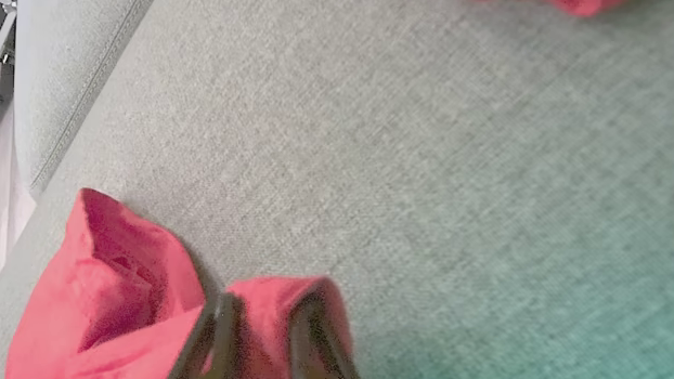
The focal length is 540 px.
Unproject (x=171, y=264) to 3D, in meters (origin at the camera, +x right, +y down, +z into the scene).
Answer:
(-0.050, 0.023, 0.156)

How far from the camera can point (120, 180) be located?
22.5 cm

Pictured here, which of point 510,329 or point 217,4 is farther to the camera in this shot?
point 217,4

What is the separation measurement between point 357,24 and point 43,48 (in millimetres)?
509

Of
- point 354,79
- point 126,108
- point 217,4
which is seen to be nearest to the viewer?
point 354,79

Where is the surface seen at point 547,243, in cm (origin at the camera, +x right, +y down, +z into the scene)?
(3.7, 1.0, 10.0)

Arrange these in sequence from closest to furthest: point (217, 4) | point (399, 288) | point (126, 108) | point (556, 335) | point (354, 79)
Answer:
point (556, 335) < point (399, 288) < point (354, 79) < point (217, 4) < point (126, 108)

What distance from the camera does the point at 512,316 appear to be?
99 mm

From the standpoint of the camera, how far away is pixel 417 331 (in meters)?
0.11

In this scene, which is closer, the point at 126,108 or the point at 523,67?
the point at 523,67

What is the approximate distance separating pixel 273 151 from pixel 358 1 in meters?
0.05

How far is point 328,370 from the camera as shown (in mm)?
78

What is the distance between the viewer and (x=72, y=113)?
0.50 m

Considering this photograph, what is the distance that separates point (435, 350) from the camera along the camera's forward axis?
0.345ft

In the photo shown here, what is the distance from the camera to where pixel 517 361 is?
3.76 inches

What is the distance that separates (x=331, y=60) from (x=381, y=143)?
1.46 inches

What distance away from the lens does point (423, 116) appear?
12.8 centimetres

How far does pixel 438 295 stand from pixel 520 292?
1.6 centimetres

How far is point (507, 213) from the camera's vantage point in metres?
0.11

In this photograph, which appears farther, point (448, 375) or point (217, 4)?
point (217, 4)

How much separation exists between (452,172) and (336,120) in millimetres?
40

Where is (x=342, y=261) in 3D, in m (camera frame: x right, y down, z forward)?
(0.001, 0.017, 0.127)

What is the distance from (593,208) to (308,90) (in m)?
0.09
